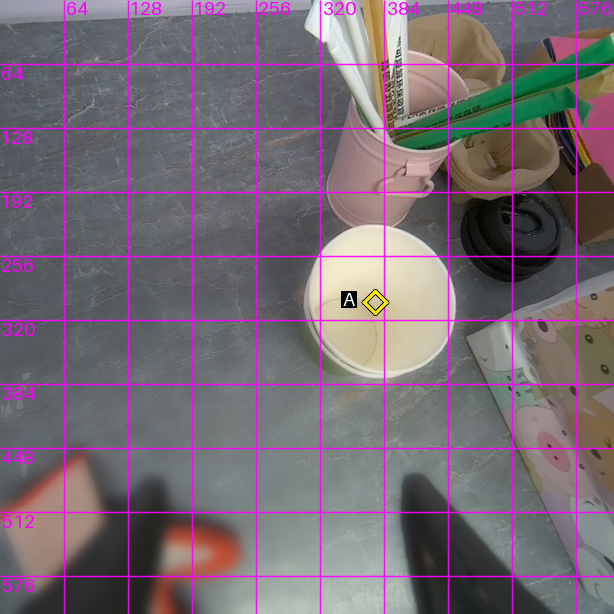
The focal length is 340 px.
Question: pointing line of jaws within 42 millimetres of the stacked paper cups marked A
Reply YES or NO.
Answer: NO

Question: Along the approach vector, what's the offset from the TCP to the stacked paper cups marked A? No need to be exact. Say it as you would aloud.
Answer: one hundred ninety-seven millimetres

